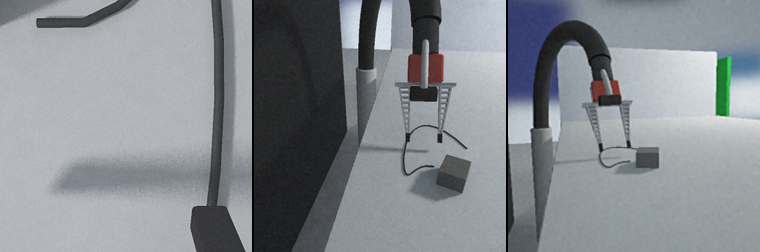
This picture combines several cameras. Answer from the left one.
Looking at this photo, what's the depth of the surface at x=246, y=197?
(A) 0.402 m
(B) 0.119 m
(C) 0.219 m
(D) 0.065 m
-> (B)
The surface at x=0, y=3 — depth?
(A) 0.126 m
(B) 0.038 m
(C) 0.085 m
(D) 0.057 m
-> (A)
So how far away from us is the surface at x=124, y=82 in this picture?
(A) 0.123 m
(B) 0.062 m
-> (A)
The surface at x=122, y=81 closer than 0.06 m to the lens?
(A) No
(B) Yes
-> (A)
From where this photo was taken, how far away is the surface at x=74, y=50?
(A) 0.188 m
(B) 0.082 m
(C) 0.124 m
-> (C)
Estimate, in the real 3D scene, the distance from the surface at x=246, y=197 to the surface at x=125, y=227.
(A) 0.154 m
(B) 0.078 m
(C) 0.040 m
-> (C)
Estimate how far the surface at x=122, y=81 lies from the surface at x=74, y=50 in the physical scene.
(A) 0.035 m
(B) 0.019 m
-> (B)
